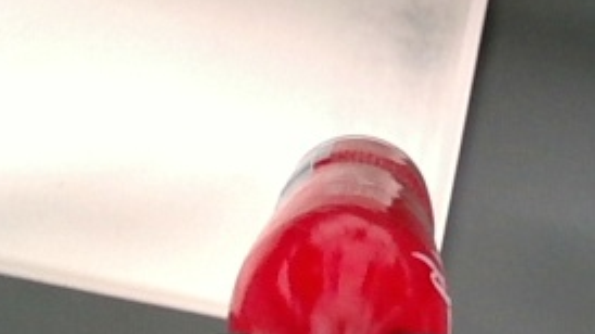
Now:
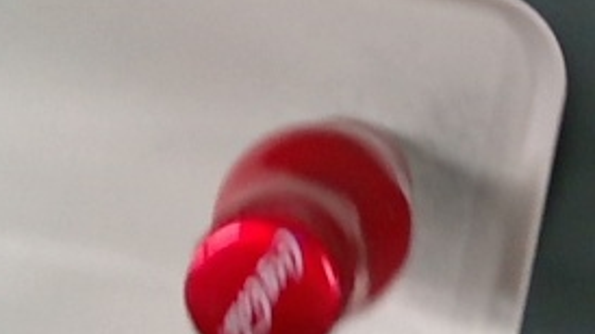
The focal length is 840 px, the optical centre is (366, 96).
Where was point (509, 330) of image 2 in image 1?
[458, 128]
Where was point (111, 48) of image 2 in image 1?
out of view
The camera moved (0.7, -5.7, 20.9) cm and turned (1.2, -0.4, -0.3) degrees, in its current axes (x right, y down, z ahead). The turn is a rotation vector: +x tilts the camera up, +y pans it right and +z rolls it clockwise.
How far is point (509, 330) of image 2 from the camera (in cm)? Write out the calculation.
Match in image 1: (458, 128)
Lens distortion: small
Without the rotation = (458, 128) rotated by (-1.2, 0.4, 0.3) degrees = (464, 146)
Disparity in y = 146 − 330 = -184 px
Pixels from centre = 146 − 96 = 50 px
Depth = (focal length × move down − pixels from centre × move ahead) ÷ disparity = (840 × (-5.7) − 50 × 20.9) ÷ (-184) = (-4788 − 1045) ÷ (-184) = -5833 ÷ (-184) = 31.7 cm
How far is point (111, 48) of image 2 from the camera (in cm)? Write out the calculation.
Match in image 1: out of view, so can't triangulate
Depth by eye ≈ 32.2 cm
